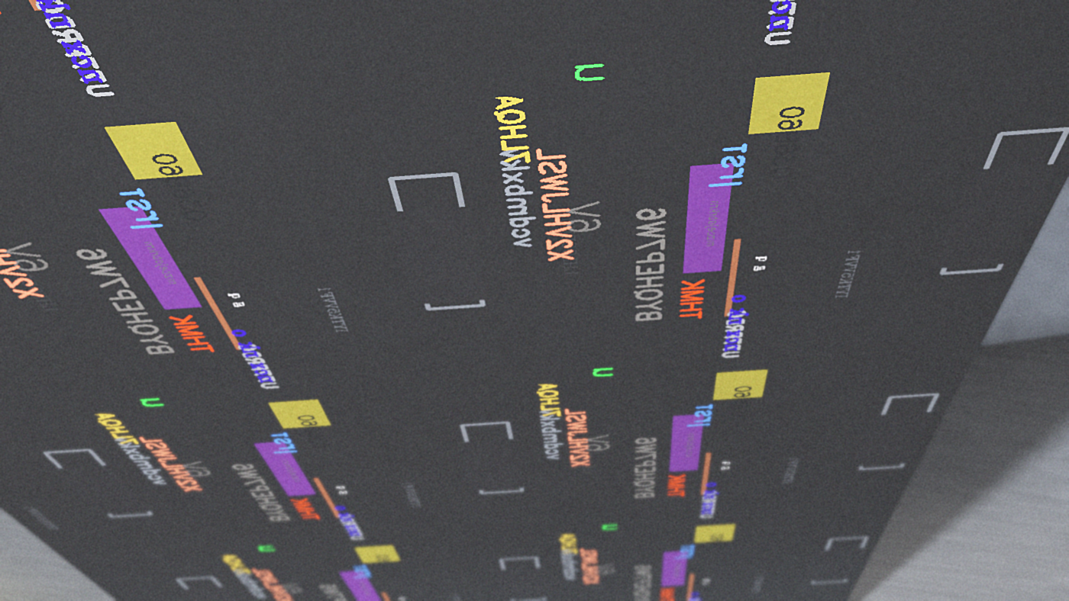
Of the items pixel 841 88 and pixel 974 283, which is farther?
pixel 974 283

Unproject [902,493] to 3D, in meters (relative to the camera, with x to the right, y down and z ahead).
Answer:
(0.077, 0.041, 0.262)

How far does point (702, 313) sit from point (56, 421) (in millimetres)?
113

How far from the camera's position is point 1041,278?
0.353m

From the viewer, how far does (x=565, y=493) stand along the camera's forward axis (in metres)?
0.254

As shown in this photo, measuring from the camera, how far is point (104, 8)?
0.129 metres

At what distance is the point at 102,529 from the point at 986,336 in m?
0.261

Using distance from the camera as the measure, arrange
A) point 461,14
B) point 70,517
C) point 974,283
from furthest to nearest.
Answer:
1. point 70,517
2. point 974,283
3. point 461,14

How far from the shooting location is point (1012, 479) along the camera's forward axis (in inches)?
14.35

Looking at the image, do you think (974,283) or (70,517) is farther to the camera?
(70,517)

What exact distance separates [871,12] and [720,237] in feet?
0.149

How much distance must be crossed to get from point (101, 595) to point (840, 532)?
0.216 meters

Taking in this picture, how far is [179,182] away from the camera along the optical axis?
15.6 cm

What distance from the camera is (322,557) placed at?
283mm

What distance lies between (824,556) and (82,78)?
0.216m

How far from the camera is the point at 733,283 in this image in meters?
0.184

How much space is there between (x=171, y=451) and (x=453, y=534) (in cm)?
7.1

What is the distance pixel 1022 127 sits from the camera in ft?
0.504

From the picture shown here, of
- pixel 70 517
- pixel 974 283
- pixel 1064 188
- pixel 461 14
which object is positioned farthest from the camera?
pixel 1064 188

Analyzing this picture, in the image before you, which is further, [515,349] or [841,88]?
[515,349]

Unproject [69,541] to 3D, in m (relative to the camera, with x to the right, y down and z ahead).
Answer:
(-0.100, 0.052, 0.267)

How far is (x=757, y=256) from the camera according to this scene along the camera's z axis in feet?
0.582

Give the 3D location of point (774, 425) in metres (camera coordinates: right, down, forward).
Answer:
(0.044, 0.023, 0.229)
